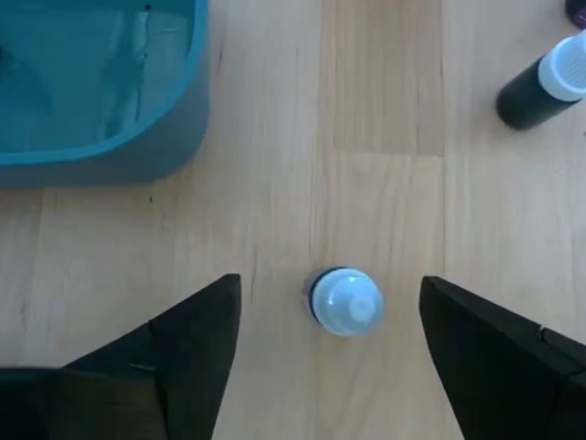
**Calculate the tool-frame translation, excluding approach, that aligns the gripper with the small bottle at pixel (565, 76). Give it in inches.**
2.7 in right, 2.2 in up.

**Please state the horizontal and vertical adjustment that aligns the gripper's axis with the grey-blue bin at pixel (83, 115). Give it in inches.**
3.3 in left, 1.7 in up.

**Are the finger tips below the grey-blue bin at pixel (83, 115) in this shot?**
Yes.

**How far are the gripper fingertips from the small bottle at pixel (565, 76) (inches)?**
3.7 in.

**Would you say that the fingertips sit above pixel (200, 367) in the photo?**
Yes.

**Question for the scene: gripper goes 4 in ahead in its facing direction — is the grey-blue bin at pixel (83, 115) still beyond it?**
No.

